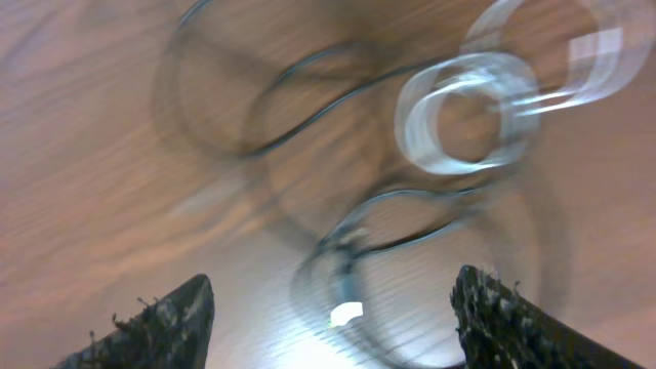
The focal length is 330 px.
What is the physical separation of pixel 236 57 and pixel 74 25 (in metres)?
0.182

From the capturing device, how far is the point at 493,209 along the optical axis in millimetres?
282

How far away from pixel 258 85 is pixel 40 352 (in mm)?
354

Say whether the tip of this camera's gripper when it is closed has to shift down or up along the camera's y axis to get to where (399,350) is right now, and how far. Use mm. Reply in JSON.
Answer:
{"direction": "down", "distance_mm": 112}

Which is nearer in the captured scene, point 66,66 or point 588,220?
point 588,220

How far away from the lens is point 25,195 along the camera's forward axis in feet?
1.135

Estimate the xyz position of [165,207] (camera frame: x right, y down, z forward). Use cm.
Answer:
(-15.6, 2.4, 32.4)

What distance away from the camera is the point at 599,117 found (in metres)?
0.271

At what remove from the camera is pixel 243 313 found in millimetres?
312

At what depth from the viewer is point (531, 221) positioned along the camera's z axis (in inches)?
10.92

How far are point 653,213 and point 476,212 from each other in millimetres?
136

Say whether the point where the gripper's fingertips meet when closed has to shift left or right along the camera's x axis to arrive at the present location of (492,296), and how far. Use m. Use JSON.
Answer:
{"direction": "right", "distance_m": 0.040}

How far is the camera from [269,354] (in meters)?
0.308

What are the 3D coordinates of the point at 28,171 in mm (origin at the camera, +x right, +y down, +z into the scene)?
(-311, -12, 346)

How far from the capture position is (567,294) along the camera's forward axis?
0.896ft

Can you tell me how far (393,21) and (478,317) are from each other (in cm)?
27.9

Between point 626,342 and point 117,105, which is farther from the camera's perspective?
point 117,105

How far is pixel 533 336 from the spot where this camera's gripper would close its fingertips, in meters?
0.051

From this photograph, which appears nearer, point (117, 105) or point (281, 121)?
point (281, 121)

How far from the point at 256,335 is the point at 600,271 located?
0.986ft

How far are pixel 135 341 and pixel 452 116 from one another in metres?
0.282

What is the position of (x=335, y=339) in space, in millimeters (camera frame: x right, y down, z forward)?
(10, 141, 299)

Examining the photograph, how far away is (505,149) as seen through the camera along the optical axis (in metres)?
0.281

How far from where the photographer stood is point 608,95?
270 millimetres

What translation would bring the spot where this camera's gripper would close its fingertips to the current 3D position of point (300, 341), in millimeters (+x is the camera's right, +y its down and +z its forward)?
(-22, 111, 209)
